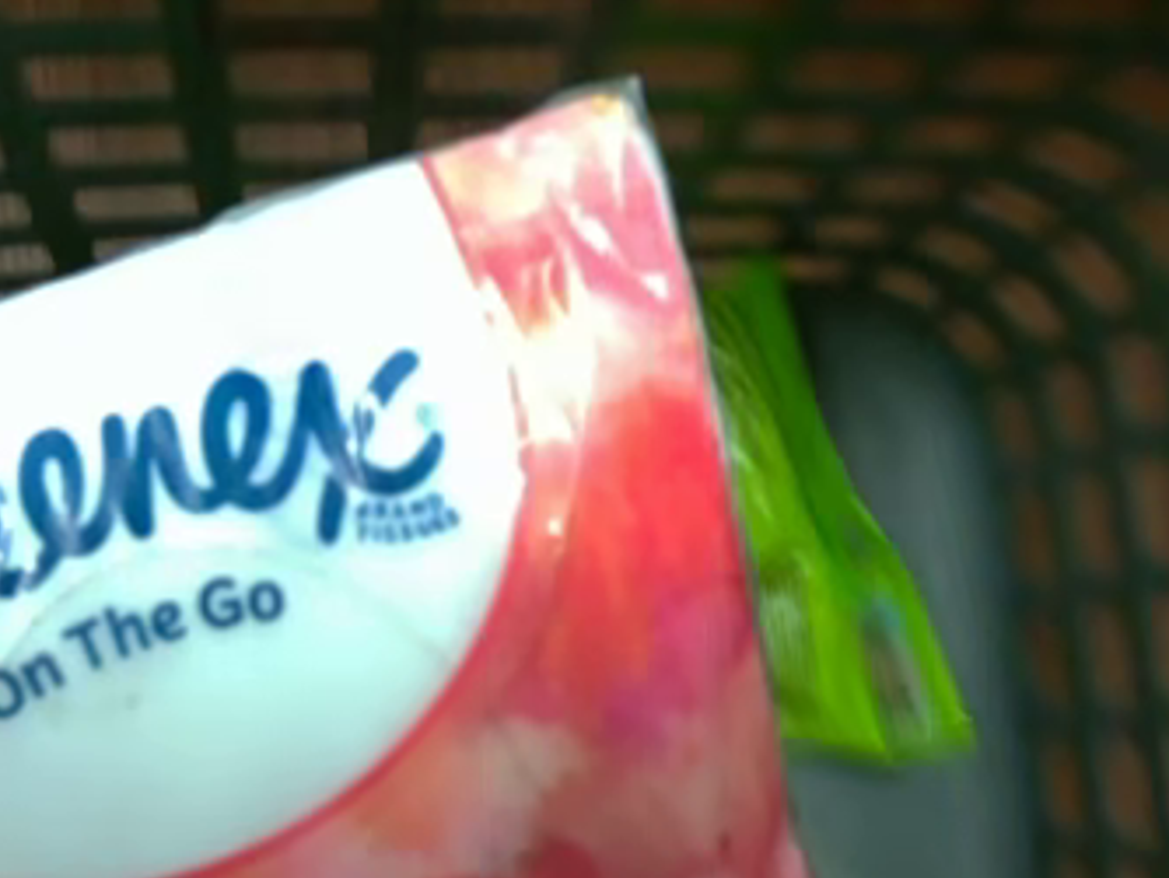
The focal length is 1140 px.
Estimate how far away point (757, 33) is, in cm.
21.3
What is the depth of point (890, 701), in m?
0.324
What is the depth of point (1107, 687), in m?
0.300
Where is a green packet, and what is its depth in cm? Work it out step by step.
Position in the image: (855, 659)
Opposite edges: (703, 291), (892, 762)
Span in the image = √((892 - 703)² + (762 - 291)²) = 508 px
Real span ≈ 14.6 cm
Distance from the camera = focal length × real span / span in the image = 1140 × 14.6 / 508 = 32.8 cm
